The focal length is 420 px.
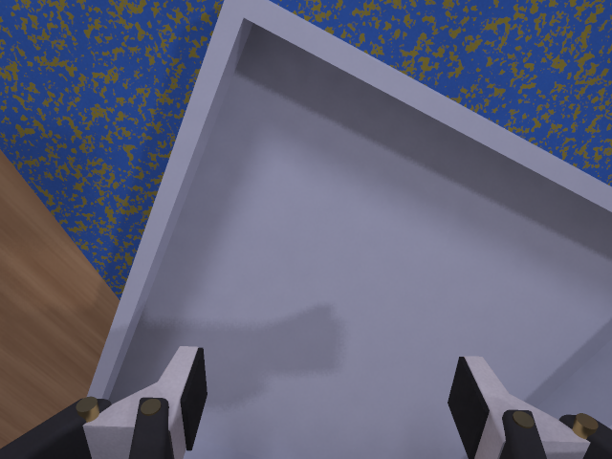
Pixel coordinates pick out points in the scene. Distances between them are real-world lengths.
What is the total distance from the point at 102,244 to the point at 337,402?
13.7 centimetres

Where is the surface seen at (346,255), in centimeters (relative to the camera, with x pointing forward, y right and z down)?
(17.4, 1.7, 1.1)

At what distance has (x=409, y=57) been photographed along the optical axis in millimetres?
141

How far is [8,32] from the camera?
0.451 feet

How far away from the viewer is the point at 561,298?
0.184 m

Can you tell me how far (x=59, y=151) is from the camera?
156 millimetres

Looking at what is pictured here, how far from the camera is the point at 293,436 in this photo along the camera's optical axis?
22.8cm

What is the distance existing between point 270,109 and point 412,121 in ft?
0.166

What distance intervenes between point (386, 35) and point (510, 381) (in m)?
0.173

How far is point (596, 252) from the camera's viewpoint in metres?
0.173

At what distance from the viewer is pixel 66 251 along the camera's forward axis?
0.178 meters

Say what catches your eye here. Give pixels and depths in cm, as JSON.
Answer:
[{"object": "tray", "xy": [386, 261], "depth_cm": 17.5}]

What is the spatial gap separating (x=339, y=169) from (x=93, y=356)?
155mm

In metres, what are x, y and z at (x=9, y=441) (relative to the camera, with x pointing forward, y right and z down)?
(0.238, -0.171, 0.122)

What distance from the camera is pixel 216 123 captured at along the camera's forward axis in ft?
0.486
